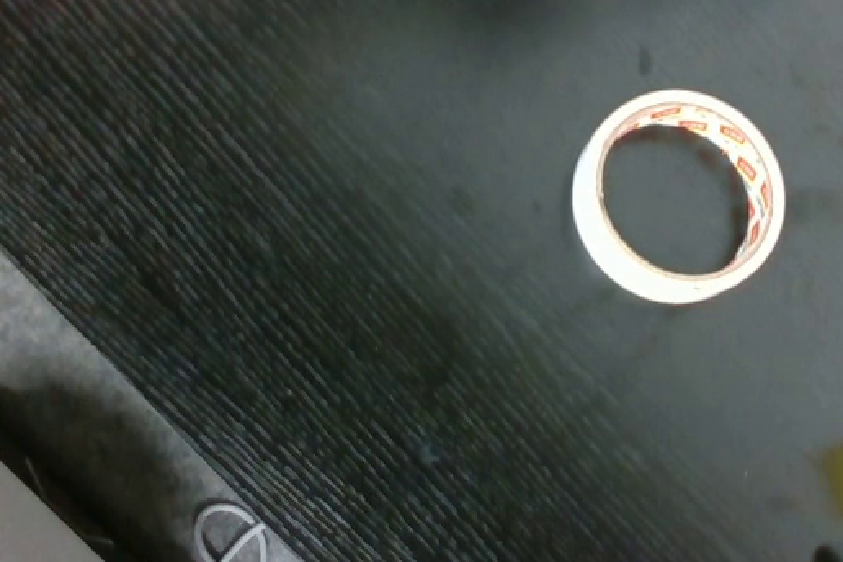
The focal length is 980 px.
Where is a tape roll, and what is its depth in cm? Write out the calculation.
Location: (691, 110)
Edges: (603, 122), (753, 272)
Size in pixels = √((753 - 603)² + (272 - 122)²) = 212 px
Actual size ≈ 9.6 cm
Distance = focal length · actual size / size in pixels = 980 · 9.6 / 212 = 44.4 cm
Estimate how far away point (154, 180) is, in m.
0.419
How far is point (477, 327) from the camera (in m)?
0.437
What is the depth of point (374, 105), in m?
0.445
